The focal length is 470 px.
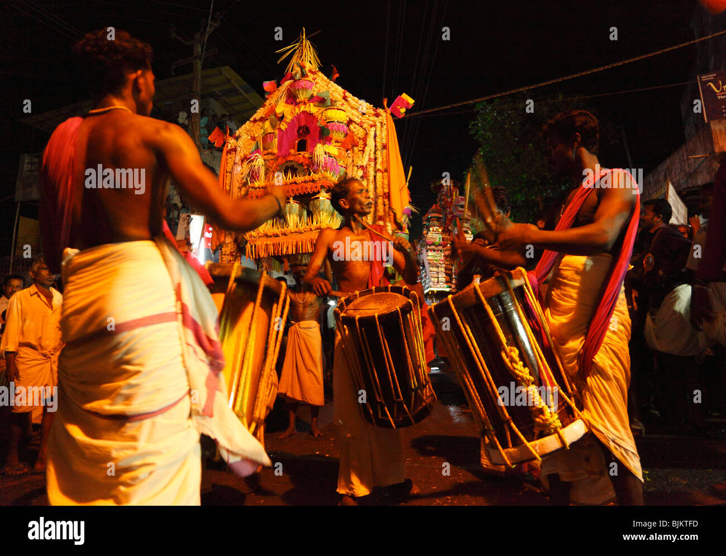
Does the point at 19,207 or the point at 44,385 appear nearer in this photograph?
the point at 44,385

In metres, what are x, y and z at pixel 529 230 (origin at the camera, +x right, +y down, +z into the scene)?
(0.75, -0.21, 2.13)

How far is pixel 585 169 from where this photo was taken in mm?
2484

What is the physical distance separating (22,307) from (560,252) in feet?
16.2

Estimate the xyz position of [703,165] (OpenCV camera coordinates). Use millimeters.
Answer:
(8598, -2838, 11906)

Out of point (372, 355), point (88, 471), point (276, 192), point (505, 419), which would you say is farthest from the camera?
point (372, 355)

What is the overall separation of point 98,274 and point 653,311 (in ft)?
18.9

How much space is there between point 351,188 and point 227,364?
2.03 metres

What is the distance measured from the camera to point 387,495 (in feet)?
10.7

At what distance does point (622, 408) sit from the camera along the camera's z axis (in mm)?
2207

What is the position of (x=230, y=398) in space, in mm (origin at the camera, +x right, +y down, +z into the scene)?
(-567, 519, 2027)

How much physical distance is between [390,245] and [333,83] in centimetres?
633

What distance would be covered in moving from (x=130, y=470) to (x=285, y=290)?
960 millimetres

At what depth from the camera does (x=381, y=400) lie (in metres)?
2.93

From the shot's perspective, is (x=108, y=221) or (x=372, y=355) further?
(x=372, y=355)

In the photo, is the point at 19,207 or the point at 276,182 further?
the point at 19,207

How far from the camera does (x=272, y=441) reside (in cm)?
527

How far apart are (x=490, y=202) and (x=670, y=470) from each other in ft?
9.21

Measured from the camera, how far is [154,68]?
16.9 m

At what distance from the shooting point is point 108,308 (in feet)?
4.79

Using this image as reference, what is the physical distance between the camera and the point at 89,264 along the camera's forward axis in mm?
1527

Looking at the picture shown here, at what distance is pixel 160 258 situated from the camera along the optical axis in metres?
1.59

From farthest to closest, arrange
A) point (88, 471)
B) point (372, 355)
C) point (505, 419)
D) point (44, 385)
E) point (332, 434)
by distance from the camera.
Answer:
1. point (332, 434)
2. point (44, 385)
3. point (372, 355)
4. point (505, 419)
5. point (88, 471)
